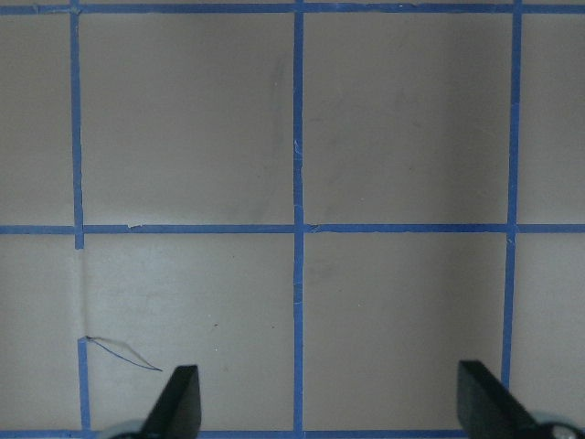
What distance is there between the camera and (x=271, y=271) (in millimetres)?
483

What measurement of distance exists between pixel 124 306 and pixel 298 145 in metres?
0.269

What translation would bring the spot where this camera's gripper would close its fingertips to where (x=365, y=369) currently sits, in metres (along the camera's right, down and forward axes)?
(0.070, 0.116, 0.331)

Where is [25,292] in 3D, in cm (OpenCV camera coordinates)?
(-30.7, 8.3, 48.3)

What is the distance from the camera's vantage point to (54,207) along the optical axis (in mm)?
476

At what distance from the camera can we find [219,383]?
1.614ft

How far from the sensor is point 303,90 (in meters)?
0.467

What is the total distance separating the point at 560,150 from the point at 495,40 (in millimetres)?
142

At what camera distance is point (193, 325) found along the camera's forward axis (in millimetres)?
487

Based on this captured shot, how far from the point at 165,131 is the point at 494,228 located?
383mm

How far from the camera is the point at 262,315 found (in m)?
0.486

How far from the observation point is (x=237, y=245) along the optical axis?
0.480 metres

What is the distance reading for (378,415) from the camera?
0.495 meters

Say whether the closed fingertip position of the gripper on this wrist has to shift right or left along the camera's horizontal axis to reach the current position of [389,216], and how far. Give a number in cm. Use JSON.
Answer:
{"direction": "right", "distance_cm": 9.6}

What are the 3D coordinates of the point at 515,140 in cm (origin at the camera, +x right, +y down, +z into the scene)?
(24.5, -8.8, 47.2)

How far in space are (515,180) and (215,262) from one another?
0.349 meters

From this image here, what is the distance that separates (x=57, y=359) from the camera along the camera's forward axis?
0.489 metres

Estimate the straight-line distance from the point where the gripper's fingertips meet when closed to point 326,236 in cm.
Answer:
32.3

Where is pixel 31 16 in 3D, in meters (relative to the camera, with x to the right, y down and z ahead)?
(-0.287, -0.222, 0.460)

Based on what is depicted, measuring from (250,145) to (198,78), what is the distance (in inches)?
3.65

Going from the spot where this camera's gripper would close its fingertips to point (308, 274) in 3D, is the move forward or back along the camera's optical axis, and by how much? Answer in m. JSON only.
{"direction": "forward", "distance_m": 0.323}

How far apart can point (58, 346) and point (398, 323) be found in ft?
1.284
